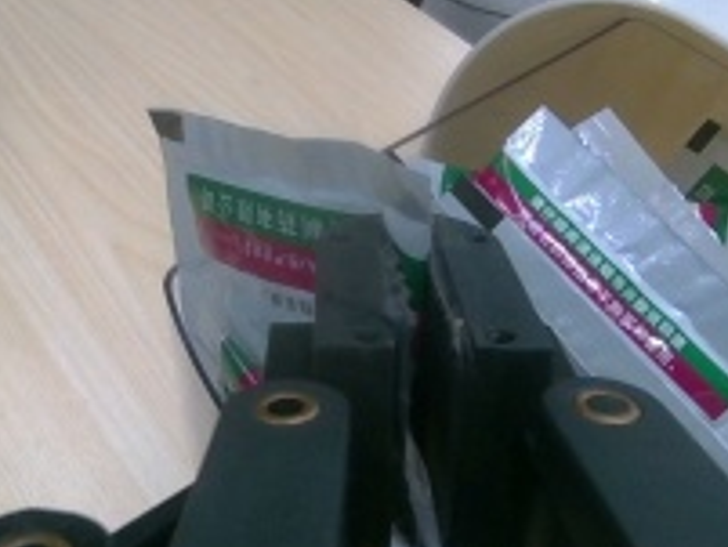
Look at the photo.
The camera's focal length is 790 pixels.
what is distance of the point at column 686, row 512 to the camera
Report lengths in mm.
59 mm
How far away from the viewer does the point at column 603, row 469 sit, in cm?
6.4 cm
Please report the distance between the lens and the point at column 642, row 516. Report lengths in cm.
5.8 cm
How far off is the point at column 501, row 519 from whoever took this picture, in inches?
3.1 in
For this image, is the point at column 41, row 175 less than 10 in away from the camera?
No
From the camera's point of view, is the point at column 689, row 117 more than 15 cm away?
Yes
